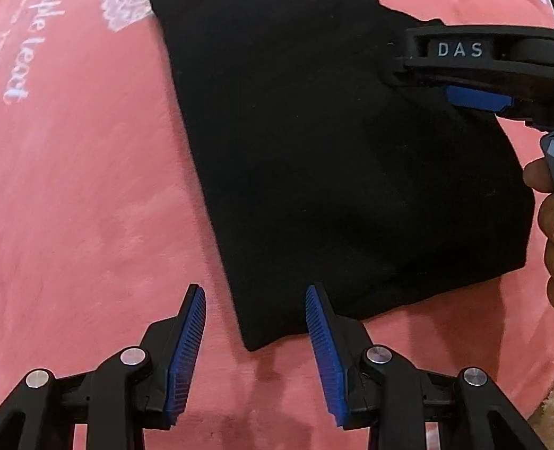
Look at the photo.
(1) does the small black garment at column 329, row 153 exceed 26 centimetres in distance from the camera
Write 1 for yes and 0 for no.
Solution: 0
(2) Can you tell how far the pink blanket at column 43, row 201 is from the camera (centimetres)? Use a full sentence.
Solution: Along the camera's viewing axis, the pink blanket at column 43, row 201 is 17.4 centimetres out.
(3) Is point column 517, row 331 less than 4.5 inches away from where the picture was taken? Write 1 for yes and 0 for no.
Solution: 0
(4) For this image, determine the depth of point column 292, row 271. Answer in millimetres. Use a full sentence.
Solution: The camera is separated from point column 292, row 271 by 176 millimetres.
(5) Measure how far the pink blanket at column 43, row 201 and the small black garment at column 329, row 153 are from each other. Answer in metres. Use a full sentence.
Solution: The straight-line distance between the pink blanket at column 43, row 201 and the small black garment at column 329, row 153 is 0.185 metres.
